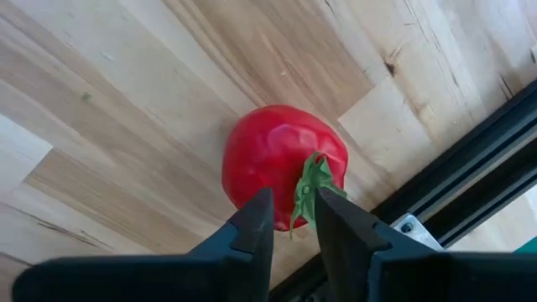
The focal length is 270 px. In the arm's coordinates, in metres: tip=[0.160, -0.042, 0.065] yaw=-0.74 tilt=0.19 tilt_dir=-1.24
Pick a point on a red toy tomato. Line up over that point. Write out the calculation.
Red toy tomato: at (281, 168)
Where the gripper would land: (288, 172)
Error right in the picture: about -0.003 m
Error up in the picture: about 0.002 m
Picture right, in the arm's axes = (cos(yaw), sin(yaw)) = (cos(-0.74), sin(-0.74)) = (0.738, -0.674)
Picture up, in the arm's axes = (-sin(yaw), cos(yaw)) = (0.674, 0.738)
Move = error right * picture right + error up * picture up = -0.003 * (0.738, -0.674) + 0.002 * (0.674, 0.738) = (-0.001, 0.003) m
Target = tip + move = (0.160, -0.042) + (-0.001, 0.003) = (0.159, -0.039) m
Length of the move = sqrt((-0.001)^2 + 0.003^2) = 0.003 m
Lined up before the move (within 0.02 m)? 0.003 < 0.02, so yes
